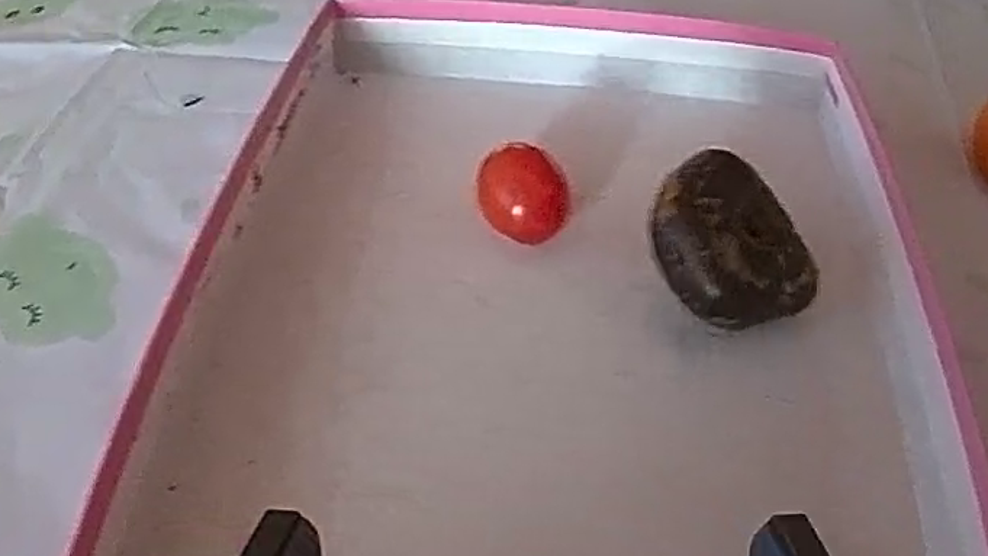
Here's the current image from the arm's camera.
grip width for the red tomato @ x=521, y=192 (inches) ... 1.0
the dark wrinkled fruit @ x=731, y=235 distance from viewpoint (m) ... 0.223
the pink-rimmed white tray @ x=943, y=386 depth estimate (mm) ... 199
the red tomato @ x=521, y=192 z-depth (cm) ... 24.7
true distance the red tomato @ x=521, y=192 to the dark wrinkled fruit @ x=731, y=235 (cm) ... 6.0
